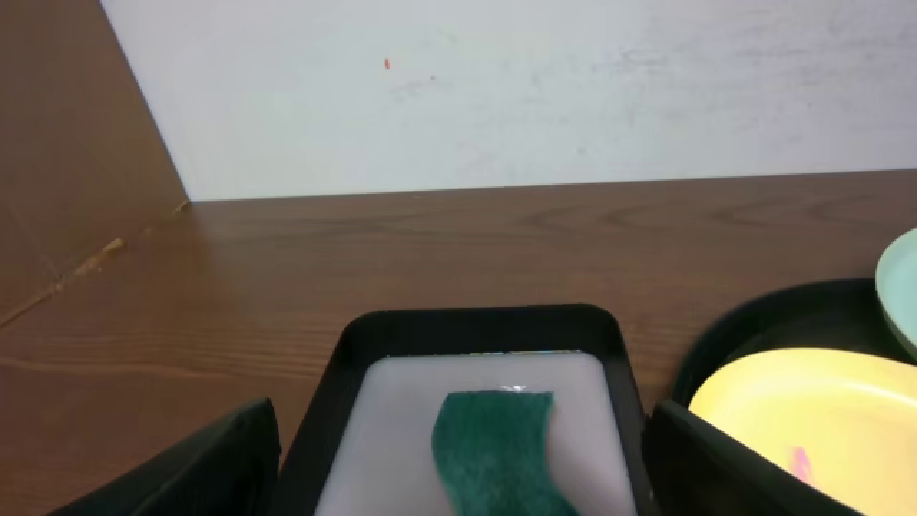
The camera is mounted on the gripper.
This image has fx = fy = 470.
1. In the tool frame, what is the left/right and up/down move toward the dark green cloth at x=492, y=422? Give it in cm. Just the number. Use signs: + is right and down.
(1.7, 12.2)
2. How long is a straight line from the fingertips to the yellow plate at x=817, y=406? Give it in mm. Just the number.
280
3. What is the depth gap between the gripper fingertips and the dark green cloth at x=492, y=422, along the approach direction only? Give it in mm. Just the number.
121
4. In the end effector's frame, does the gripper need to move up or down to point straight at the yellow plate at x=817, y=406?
down
